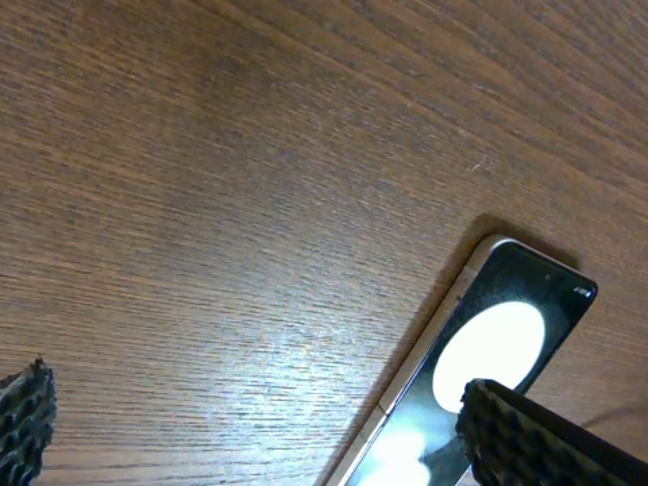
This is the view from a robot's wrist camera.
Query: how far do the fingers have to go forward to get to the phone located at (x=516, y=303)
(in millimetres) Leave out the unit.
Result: 79
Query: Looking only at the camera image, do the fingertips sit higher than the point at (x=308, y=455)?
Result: yes
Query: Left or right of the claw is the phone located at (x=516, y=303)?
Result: right
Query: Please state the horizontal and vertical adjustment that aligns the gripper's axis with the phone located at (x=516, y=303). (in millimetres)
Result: right: 102; down: 28
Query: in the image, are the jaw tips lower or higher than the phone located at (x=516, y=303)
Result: lower
